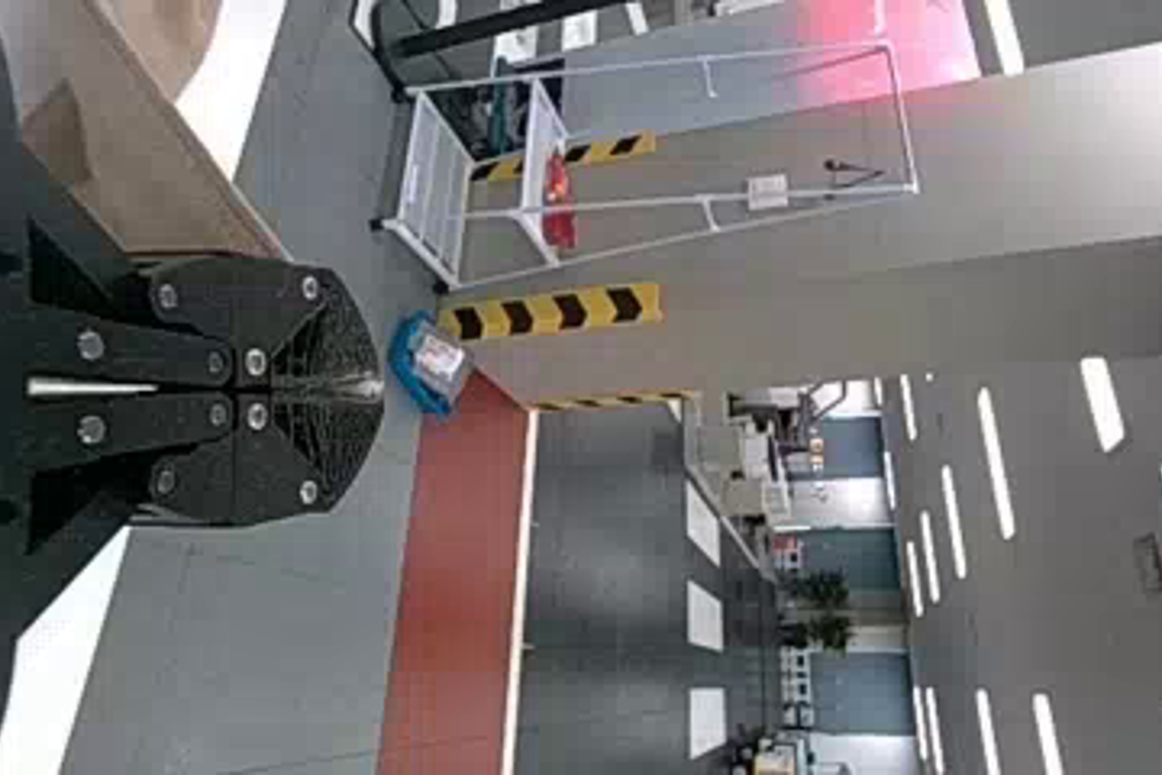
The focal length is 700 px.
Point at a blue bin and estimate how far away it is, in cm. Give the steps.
Position in the image: (405, 366)
Edge pixels: (396, 330), (457, 397)
Size in the image = √((457 - 396)² + (397 - 330)²) = 91 px
Actual size ≈ 28.5 cm
Distance from the camera = focal length × actual size / size in the image = 700 × 28.5 / 91 = 219.2 cm
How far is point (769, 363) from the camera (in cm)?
262.4
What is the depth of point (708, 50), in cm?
260.0
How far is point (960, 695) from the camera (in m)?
8.192
